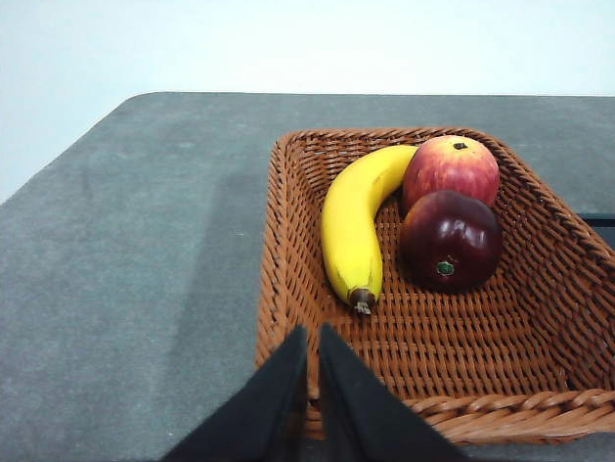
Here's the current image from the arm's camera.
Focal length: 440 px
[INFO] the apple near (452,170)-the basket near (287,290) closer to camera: The basket
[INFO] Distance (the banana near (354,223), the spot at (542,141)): 374 mm
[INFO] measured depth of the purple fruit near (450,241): 266 mm
